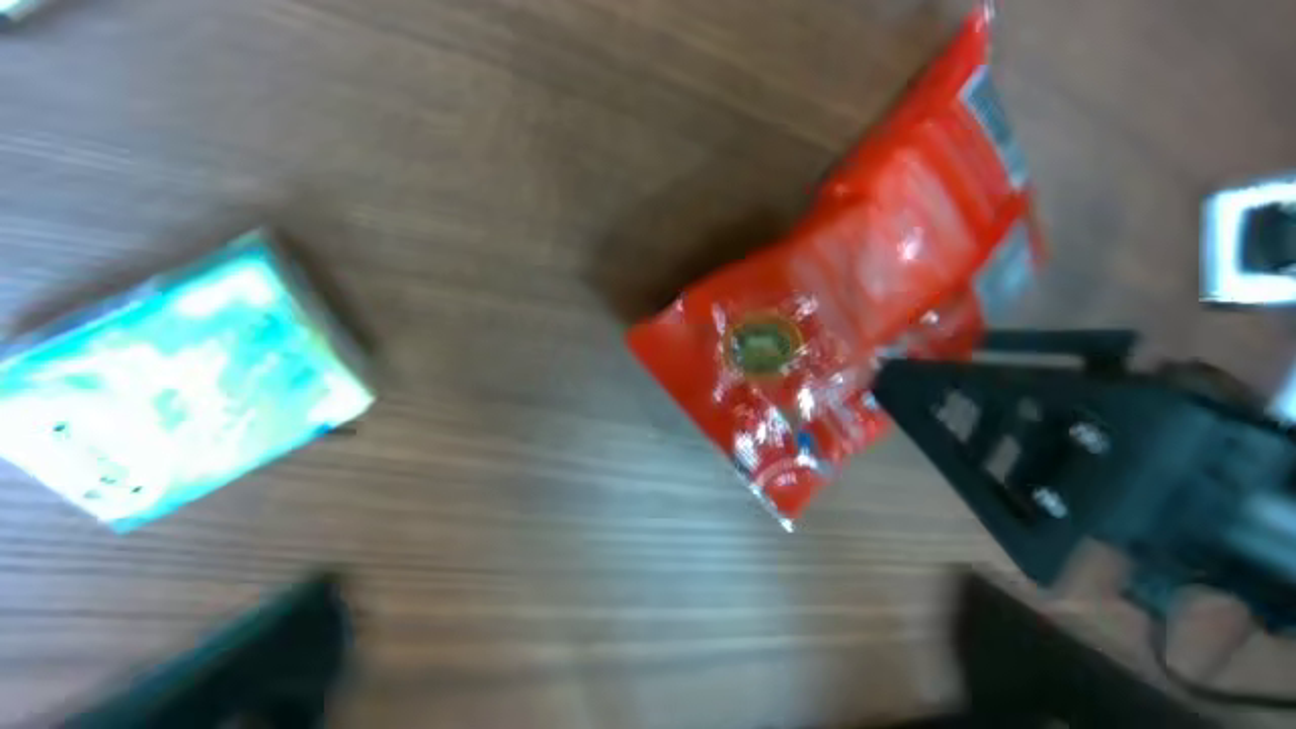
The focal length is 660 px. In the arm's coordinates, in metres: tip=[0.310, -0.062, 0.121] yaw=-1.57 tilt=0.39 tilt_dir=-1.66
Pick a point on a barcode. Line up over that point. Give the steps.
Barcode: at (983, 102)
Going straight down, the gripper lands at: (483, 280)
Offset right in the image ≈ 0.165 m
Offset up in the image ≈ 0.052 m
Image right, in the arm's axes = (cos(yaw), sin(yaw)) = (cos(-1.57), sin(-1.57)) = (0.001, -1.000)
Image up, in the arm's axes = (-sin(yaw), cos(yaw)) = (1.000, 0.001)
Move = offset right × image right + offset up × image up = 0.165 × (0.001, -1.000) + 0.052 × (1.000, 0.001) = (0.052, -0.165) m
Goal = tip + move = (0.310, -0.062) + (0.052, -0.165) = (0.362, -0.227) m
Length of the move = √(0.052² + (-0.165)²) = 0.173 m
Lined up before moving (within 0.02 m)? 0.173 ≥ 0.02, so no
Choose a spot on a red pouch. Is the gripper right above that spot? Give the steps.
Red pouch: at (912, 254)
Going straight down, the gripper lands at: (483, 280)
Offset right in the image ≈ 0.137 m
Offset up in the image ≈ 0.006 m
Image right, in the arm's axes = (cos(yaw), sin(yaw)) = (cos(-1.57), sin(-1.57)) = (0.001, -1.000)
Image up, in the arm's axes = (-sin(yaw), cos(yaw)) = (1.000, 0.001)
Move = offset right × image right + offset up × image up = 0.137 × (0.001, -1.000) + 0.006 × (1.000, 0.001) = (0.006, -0.137) m
Goal = tip + move = (0.310, -0.062) + (0.006, -0.137) = (0.316, -0.199) m
Length of the move = √(0.006² + (-0.137)²) = 0.137 m
Lined up (within 0.02 m)? 0.137 ≥ 0.02, so no
